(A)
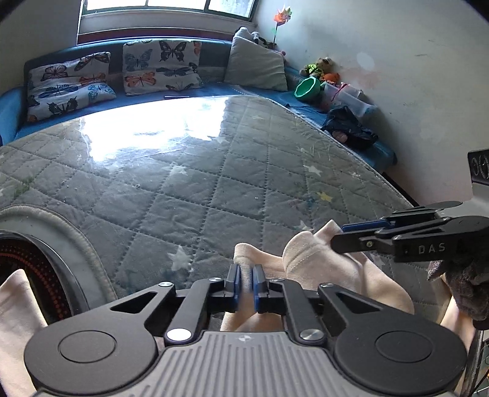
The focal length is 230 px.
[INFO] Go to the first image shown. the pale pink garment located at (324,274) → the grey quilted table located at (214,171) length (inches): 6.4
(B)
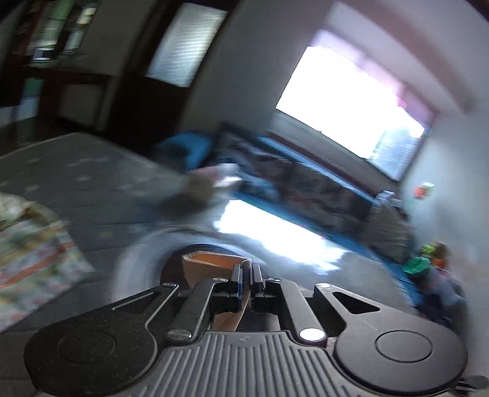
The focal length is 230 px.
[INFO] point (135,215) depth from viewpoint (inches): 15.4
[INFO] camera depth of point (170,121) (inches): 82.5
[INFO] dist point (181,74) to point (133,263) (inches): 99.7
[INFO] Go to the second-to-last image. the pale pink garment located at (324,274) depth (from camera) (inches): 6.2
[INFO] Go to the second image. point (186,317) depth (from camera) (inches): 2.8
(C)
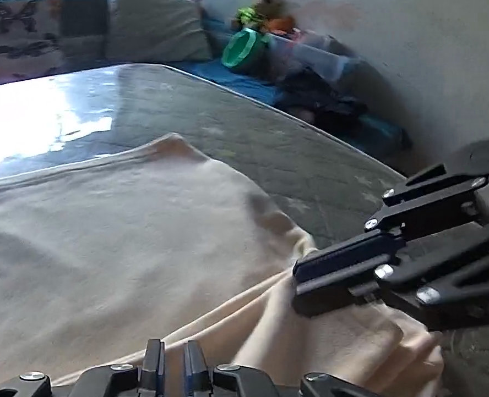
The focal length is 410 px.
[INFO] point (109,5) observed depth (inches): 77.6
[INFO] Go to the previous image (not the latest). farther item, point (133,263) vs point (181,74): point (181,74)
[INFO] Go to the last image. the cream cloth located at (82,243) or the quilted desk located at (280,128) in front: cream cloth
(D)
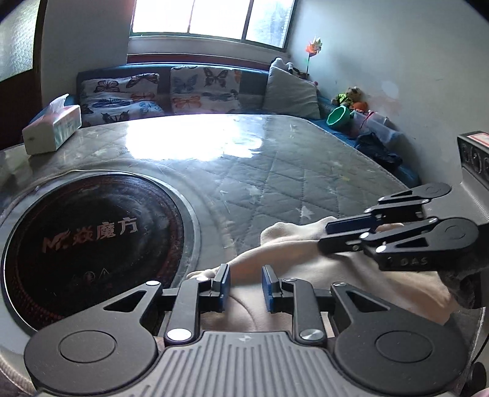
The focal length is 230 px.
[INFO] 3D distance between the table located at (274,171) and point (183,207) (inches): 6.6
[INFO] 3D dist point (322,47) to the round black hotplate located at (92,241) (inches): 115.4
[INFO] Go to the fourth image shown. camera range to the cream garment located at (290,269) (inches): 7.3
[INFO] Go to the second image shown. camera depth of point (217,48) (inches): 65.4
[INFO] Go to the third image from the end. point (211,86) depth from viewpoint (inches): 71.9
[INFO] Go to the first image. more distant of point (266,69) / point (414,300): point (266,69)
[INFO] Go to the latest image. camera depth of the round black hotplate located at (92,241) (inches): 7.7
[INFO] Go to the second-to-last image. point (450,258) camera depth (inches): 6.3
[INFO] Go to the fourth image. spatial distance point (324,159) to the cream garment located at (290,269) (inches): 13.0
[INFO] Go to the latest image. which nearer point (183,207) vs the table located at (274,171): point (183,207)
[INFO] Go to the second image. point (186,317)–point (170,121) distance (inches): 93.4
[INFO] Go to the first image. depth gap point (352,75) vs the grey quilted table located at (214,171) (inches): 53.4
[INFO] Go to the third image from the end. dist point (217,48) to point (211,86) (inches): 15.1
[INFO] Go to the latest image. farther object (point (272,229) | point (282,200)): point (282,200)
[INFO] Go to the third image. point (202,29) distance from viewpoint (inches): 89.5
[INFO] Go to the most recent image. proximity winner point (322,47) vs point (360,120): point (360,120)
